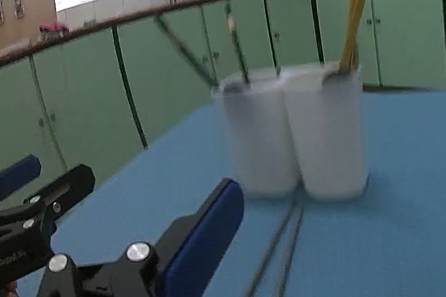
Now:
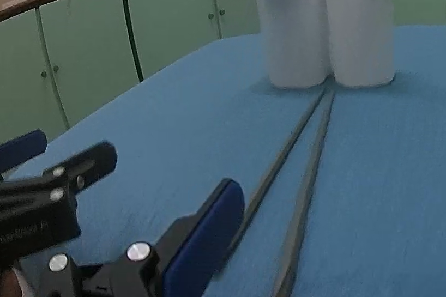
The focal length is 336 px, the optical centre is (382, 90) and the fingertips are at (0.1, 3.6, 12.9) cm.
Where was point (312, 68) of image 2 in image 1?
[282, 173]
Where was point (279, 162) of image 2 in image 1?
out of view
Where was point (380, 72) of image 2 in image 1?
[350, 180]
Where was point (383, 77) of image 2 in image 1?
[355, 183]
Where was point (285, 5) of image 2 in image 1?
[249, 118]
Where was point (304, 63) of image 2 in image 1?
[273, 170]
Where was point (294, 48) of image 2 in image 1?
[260, 159]
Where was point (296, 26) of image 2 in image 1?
[259, 139]
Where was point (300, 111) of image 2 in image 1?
[268, 233]
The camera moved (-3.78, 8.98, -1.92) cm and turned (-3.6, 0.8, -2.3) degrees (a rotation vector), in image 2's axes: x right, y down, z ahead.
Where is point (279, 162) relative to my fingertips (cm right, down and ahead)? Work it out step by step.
In image 1: out of view, so can't triangulate
Depth ≈ 22.3 cm
Right of the camera ≈ -7.2 cm
Down from the camera ≈ 5.0 cm
From the fingertips = (right, down, depth) − fingertips = (-7.2, 5.0, 22.3) − (0.1, 3.6, 12.9) = (-7.3, 1.4, 9.4) cm
Between the fingers? no
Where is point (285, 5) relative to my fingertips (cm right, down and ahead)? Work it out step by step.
In image 1: (249, 118)
Lens distortion: too large to triangulate
Depth ≈ 32.8 cm
Right of the camera ≈ -9.9 cm
Down from the camera ≈ -8.7 cm
From the fingertips = (right, down, depth) − fingertips = (-9.9, -8.7, 32.8) − (0.1, 3.6, 12.9) = (-10.0, -12.3, 19.9) cm
Between the fingers? no
